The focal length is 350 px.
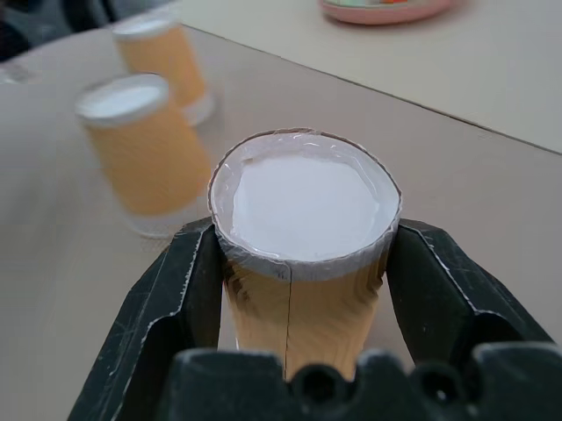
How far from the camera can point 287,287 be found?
8.2 centimetres

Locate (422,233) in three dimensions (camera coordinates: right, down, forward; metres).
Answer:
(0.034, 0.006, 0.082)

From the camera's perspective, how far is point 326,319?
9.0 cm

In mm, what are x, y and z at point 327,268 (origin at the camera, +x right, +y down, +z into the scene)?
(11, 14, 79)

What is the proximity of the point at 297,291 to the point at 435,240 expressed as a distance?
33 mm

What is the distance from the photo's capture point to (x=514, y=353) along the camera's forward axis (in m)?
0.055

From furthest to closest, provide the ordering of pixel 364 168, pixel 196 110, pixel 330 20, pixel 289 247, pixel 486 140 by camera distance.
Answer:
pixel 330 20, pixel 196 110, pixel 486 140, pixel 364 168, pixel 289 247

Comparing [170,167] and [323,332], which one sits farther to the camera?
[170,167]

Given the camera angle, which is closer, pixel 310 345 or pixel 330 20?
pixel 310 345

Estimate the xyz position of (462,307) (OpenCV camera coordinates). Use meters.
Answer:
(0.033, 0.018, 0.061)

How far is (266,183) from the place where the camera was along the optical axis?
0.101 meters

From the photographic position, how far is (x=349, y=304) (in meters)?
0.090

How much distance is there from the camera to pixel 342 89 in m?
0.331

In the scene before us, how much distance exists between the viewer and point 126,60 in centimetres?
27.9

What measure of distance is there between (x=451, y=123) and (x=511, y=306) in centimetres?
24.7

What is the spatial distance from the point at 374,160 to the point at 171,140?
0.136 m

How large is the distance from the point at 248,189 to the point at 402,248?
4.5 centimetres

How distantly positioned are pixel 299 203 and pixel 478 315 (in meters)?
0.050

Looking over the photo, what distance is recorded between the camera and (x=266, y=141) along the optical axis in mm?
115

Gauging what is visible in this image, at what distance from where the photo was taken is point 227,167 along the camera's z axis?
0.106m

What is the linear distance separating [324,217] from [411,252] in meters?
0.023

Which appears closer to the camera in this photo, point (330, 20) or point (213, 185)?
point (213, 185)

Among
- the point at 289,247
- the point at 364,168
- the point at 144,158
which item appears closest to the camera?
the point at 289,247
